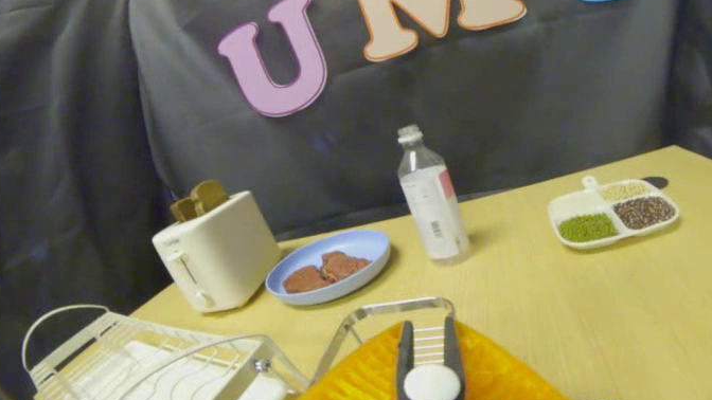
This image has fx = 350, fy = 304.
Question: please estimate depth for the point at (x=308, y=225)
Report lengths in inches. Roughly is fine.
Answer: ~36 in

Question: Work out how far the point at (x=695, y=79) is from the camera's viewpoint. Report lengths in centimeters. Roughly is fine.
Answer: ~39 cm

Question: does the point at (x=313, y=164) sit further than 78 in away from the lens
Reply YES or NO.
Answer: NO

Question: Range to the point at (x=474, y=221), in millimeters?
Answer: ~507 mm

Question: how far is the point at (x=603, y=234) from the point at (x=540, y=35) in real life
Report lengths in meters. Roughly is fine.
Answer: ~0.49 m

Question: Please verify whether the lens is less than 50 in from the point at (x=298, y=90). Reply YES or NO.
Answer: YES

